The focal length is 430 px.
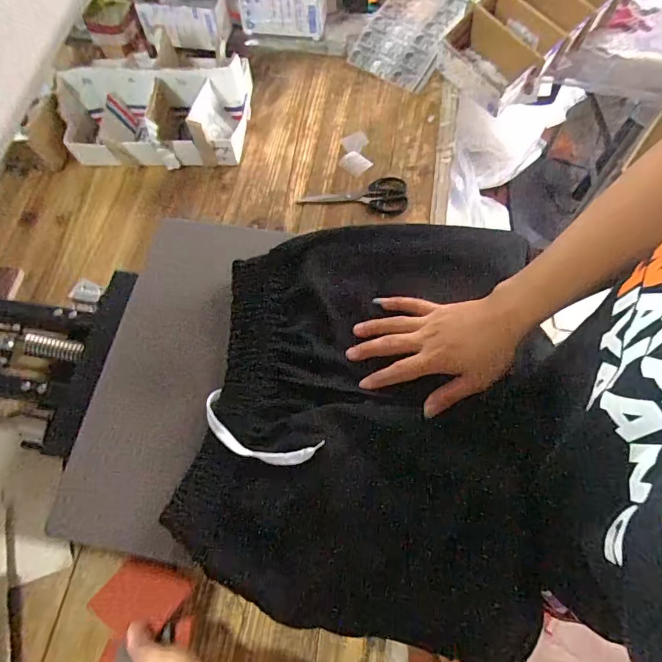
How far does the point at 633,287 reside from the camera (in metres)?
0.310

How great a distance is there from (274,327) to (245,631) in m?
0.359

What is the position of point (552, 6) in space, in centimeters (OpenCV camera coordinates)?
(40.6, -59.3, 78.5)

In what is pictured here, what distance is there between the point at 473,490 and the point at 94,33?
101.1 cm

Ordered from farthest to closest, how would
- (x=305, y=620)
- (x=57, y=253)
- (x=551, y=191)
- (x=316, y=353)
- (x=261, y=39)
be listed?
1. (x=551, y=191)
2. (x=261, y=39)
3. (x=57, y=253)
4. (x=316, y=353)
5. (x=305, y=620)

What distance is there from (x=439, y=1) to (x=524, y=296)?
0.811 meters

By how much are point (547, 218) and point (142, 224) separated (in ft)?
4.599

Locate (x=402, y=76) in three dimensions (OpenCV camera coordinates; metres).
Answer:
(0.141, -0.502, 0.846)

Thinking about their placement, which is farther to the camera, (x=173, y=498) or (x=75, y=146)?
(x=75, y=146)

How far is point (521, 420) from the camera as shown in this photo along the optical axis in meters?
0.408

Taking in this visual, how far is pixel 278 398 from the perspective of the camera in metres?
0.443

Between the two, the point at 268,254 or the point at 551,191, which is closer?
the point at 268,254

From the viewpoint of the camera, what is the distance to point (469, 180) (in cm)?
138.4

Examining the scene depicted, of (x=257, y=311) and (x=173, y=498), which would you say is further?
(x=257, y=311)

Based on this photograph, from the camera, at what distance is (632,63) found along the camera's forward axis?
80.9cm

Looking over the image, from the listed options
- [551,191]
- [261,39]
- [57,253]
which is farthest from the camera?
[551,191]

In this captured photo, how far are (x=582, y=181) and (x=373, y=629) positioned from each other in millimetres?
1641

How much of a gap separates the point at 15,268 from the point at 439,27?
0.907 meters

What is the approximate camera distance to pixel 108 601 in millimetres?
464

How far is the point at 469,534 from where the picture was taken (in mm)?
398

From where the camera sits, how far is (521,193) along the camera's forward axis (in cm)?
161.1

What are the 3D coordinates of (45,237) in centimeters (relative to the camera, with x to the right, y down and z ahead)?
(-49.3, -16.1, 74.1)

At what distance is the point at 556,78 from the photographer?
841mm
